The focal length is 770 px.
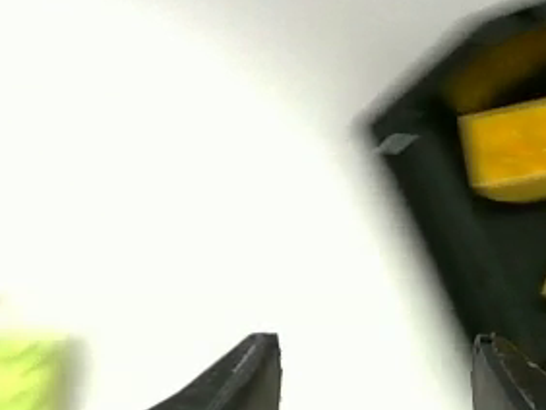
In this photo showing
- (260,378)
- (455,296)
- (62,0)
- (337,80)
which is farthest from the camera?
(62,0)

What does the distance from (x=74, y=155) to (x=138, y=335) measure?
0.08 metres

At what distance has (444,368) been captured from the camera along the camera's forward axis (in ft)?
0.95

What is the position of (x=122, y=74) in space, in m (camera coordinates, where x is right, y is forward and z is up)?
(-0.063, 0.338, 0.055)

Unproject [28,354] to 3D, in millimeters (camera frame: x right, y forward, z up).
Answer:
(-88, 286, -54)

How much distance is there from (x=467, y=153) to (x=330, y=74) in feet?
0.24

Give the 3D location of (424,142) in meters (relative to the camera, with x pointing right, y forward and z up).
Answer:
(0.055, 0.275, 0.023)

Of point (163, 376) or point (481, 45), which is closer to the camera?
point (481, 45)

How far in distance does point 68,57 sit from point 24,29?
0.02 meters

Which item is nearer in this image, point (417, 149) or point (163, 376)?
point (417, 149)

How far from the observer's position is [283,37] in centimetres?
33.7

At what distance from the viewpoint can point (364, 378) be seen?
29.1 centimetres

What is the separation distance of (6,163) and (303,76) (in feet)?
0.42

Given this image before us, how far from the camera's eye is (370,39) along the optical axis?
33.3 centimetres

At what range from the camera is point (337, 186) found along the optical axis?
31.4cm

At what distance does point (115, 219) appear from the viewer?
319 mm

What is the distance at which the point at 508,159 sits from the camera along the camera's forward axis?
0.933 ft

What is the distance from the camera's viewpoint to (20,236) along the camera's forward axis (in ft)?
1.05

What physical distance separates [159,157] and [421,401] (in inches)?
5.71

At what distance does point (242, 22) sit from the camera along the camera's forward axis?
0.34 m

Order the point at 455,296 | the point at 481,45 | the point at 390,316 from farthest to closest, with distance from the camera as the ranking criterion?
1. the point at 390,316
2. the point at 455,296
3. the point at 481,45

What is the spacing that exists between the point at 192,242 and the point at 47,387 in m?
0.08

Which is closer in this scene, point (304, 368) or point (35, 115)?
point (304, 368)
